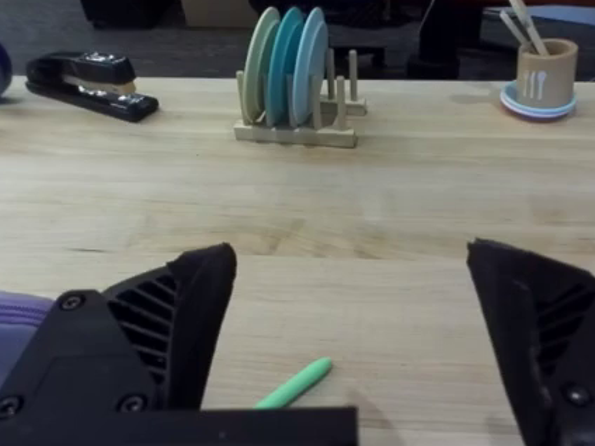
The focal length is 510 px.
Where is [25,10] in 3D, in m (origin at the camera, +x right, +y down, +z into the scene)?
(-1.853, -1.466, 3.706)

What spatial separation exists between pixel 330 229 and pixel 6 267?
25.6 centimetres

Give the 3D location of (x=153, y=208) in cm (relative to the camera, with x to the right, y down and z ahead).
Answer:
(-12.6, -1.3, 46.8)

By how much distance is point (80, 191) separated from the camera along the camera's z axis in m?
0.498

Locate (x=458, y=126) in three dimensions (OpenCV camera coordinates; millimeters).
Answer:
(171, -103, 532)

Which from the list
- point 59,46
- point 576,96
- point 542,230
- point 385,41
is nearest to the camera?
point 542,230

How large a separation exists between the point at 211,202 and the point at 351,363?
0.687 feet

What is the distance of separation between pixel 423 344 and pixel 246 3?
10.003ft

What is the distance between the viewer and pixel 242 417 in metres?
0.102

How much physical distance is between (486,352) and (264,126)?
31.7 centimetres

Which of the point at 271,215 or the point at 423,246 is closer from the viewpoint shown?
the point at 423,246

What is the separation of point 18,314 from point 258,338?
144mm

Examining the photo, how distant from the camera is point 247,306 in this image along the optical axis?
373 mm

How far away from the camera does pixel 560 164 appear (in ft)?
1.533

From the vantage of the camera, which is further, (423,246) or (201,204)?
(201,204)

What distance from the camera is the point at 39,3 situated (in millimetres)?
3826

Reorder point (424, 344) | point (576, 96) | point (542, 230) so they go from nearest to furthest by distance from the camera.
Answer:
point (424, 344)
point (542, 230)
point (576, 96)

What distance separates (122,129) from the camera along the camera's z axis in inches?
22.86

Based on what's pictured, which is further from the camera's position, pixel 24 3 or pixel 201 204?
pixel 24 3

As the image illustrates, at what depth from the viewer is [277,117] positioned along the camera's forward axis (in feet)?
1.684

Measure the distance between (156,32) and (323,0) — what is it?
60.69 inches

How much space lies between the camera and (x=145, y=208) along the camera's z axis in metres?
0.469

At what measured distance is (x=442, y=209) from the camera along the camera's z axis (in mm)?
433
